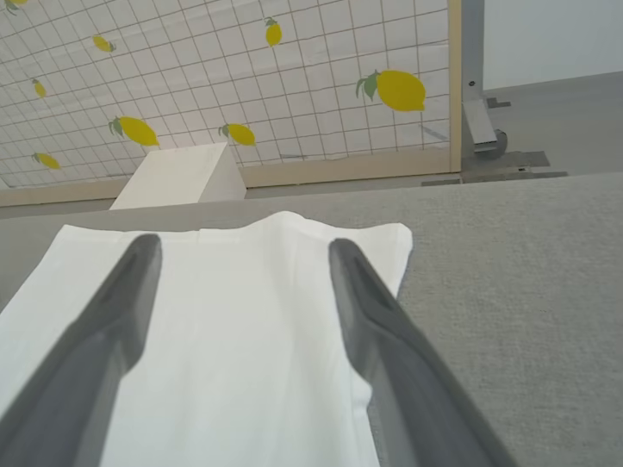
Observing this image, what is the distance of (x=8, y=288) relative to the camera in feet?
1.212

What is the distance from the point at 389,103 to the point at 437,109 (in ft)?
0.263

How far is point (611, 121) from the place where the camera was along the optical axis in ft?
2.888

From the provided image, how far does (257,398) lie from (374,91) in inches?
25.05

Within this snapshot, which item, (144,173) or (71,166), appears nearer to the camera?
(144,173)

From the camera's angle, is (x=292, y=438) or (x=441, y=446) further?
(x=292, y=438)

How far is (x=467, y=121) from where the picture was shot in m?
0.871

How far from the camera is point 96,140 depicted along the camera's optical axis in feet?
3.088

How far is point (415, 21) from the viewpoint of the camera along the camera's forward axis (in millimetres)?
670

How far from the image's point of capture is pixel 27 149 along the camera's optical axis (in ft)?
3.271

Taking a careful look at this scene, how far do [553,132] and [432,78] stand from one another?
308 millimetres

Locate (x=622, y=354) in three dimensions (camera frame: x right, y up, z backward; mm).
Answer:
(153, -60, -241)

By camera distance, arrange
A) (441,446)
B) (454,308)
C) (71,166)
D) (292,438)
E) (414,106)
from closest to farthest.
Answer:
(441,446)
(292,438)
(454,308)
(414,106)
(71,166)

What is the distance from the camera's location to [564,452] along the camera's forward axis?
213 millimetres

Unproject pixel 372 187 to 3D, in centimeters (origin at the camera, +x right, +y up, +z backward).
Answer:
(12.1, 9.3, -88.6)

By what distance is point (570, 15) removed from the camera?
2.615 feet

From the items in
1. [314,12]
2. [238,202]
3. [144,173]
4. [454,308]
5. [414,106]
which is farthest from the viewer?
[144,173]

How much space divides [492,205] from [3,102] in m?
1.075

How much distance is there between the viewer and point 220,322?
0.950 ft

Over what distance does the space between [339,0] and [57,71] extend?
23.95 inches

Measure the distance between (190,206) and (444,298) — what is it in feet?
0.833

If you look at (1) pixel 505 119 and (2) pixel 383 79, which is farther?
(1) pixel 505 119

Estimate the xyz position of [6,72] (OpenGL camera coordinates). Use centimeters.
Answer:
(-68.4, 36.4, -83.1)
